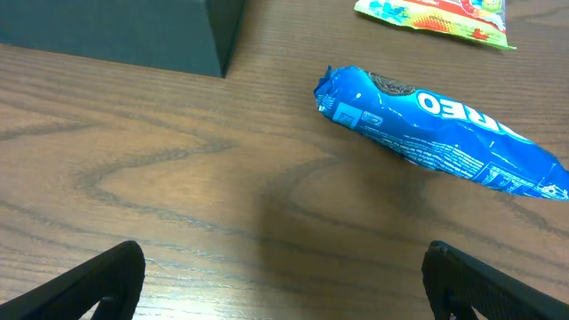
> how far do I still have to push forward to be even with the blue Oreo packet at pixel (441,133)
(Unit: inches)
4.3 inches
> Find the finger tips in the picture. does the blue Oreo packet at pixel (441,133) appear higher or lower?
higher
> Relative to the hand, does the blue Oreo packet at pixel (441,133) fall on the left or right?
right
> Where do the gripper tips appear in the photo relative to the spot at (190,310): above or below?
above
